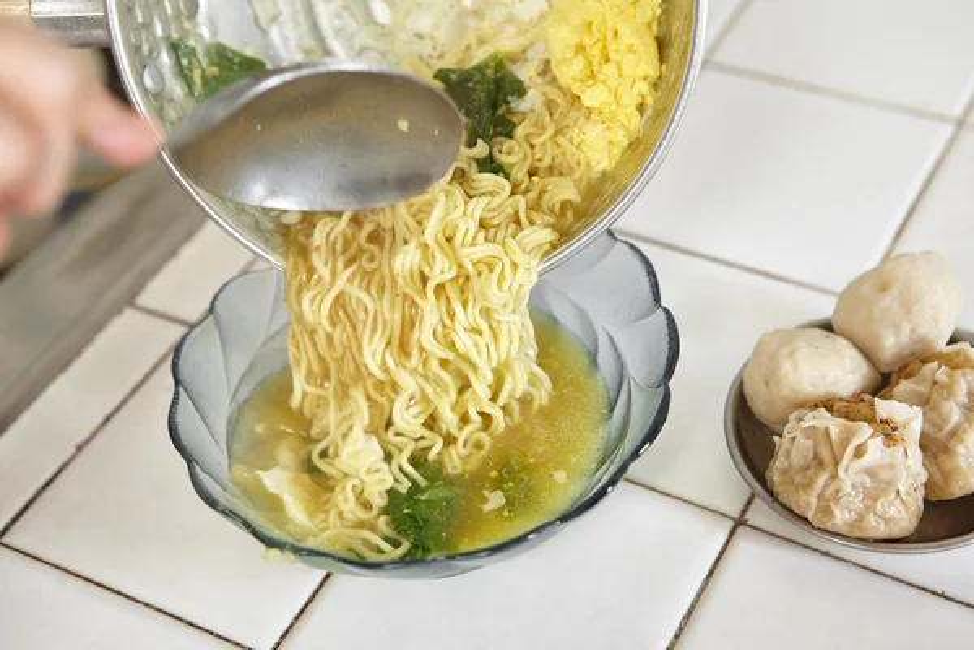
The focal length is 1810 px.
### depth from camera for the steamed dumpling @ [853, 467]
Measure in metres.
0.569

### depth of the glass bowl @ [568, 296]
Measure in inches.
26.2

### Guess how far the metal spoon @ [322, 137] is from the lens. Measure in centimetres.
55.8

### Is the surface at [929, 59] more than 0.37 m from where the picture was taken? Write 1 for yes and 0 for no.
1

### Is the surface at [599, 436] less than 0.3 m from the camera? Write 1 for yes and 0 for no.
0

